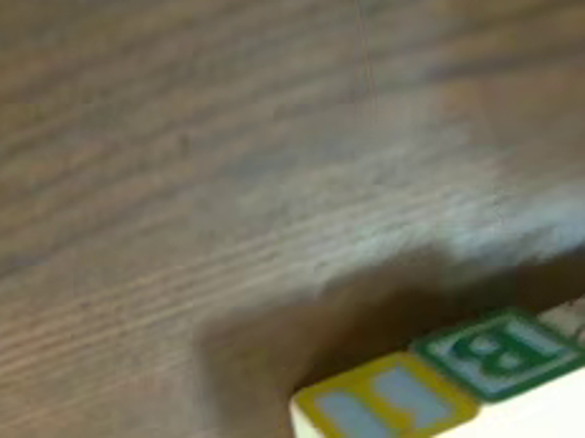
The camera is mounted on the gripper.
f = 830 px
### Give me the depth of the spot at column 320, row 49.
16.5 centimeters

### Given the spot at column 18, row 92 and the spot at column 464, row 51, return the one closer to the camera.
the spot at column 18, row 92

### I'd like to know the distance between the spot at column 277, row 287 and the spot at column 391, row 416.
3.5 centimeters

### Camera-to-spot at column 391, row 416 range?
17.2 centimeters

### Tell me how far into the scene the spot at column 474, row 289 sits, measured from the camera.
19.9 centimeters

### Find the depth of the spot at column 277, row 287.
17.6 centimeters

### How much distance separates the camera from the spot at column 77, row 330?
15.9 centimeters

